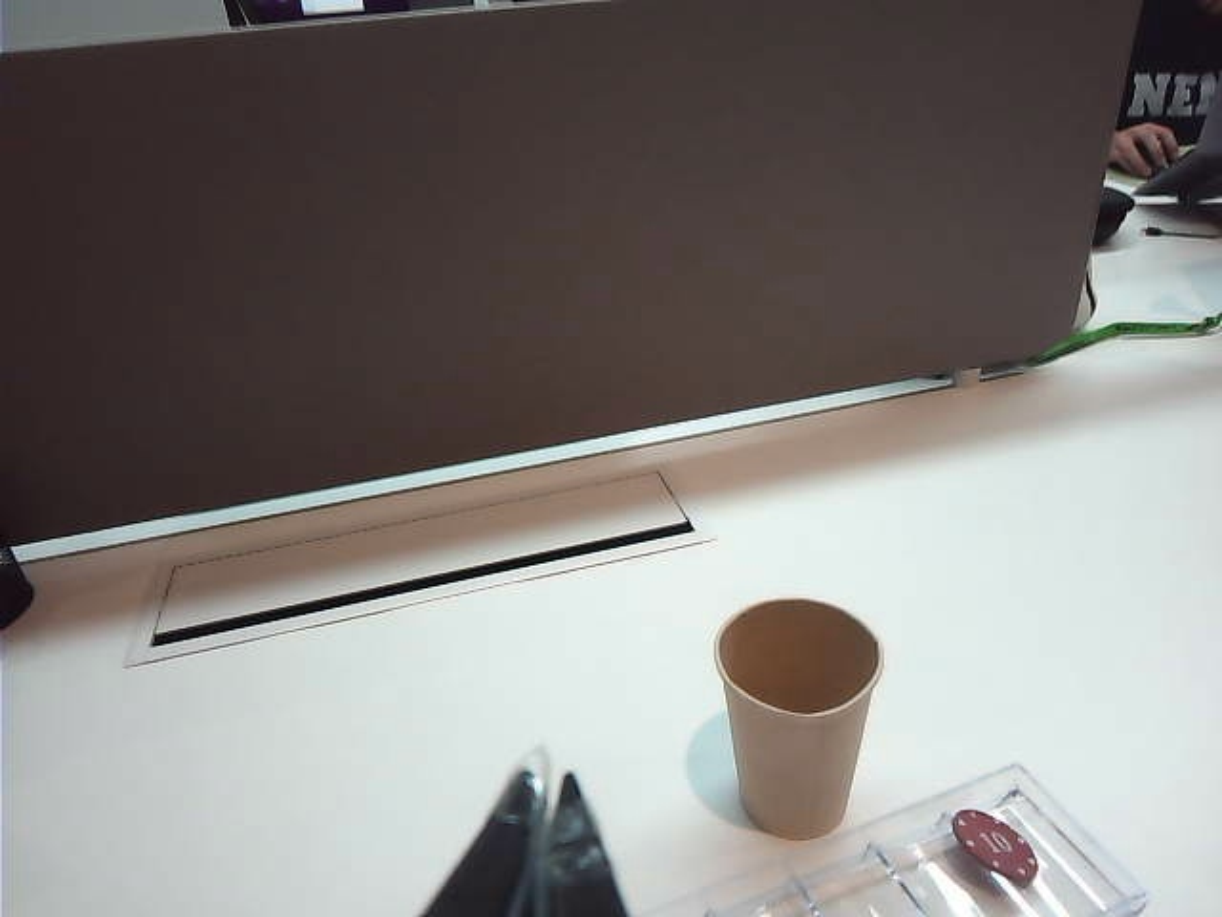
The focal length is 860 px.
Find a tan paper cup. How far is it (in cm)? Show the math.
Position in the image: (799, 663)
Endpoints: (788, 601), (831, 830)
Size in the image = √((831 - 788)² + (830 - 601)²) = 233 px
Actual size ≈ 10.6 cm
Depth = focal length × actual size / size in the image = 860 × 10.6 / 233 = 39.1 cm
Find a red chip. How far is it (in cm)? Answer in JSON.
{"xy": [990, 841], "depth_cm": 38.6}
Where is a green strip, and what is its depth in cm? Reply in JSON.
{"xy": [1121, 329], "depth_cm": 89.2}
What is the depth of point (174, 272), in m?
0.563
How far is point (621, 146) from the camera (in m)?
0.605
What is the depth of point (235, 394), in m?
0.616
